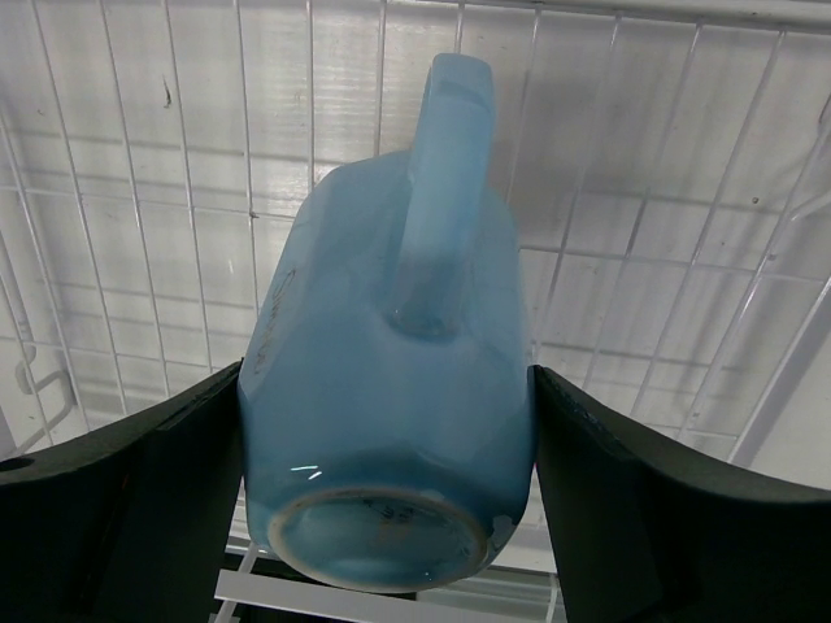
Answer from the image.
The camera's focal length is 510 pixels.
Input: Tell me the actual length of the pale blue mug. Answer in cm. Digits only.
Output: 11.7
Input: I'd like to know the width of the pale blue mug. Answer in cm. Digits only.
Output: 6.4
Input: Estimate the distance between the camera and the pale blue mug. Answer in cm. Digits only.
Output: 9.5
